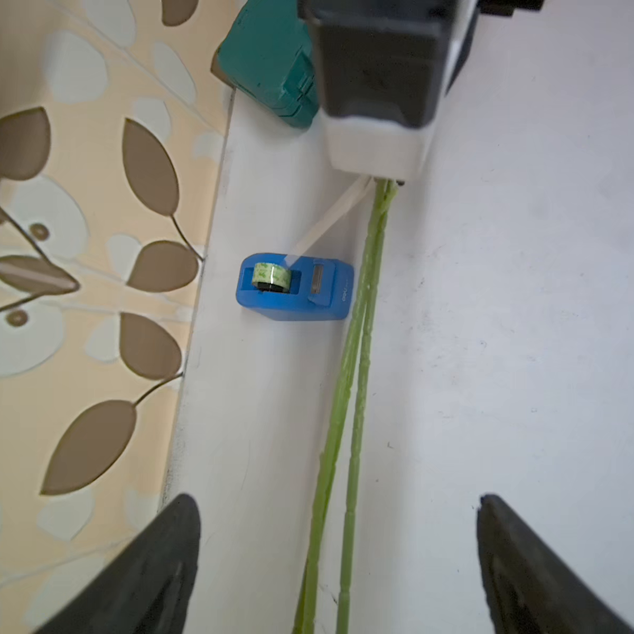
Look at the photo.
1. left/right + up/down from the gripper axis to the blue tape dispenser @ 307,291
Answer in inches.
To center the blue tape dispenser @ 307,291 on the tool axis, the gripper moves 1.2 inches to the left and 1.7 inches down.
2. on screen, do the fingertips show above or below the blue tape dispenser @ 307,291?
The fingertips appear below the blue tape dispenser @ 307,291 in the photo.
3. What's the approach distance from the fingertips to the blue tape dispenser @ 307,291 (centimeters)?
Approximately 24.4 centimeters.
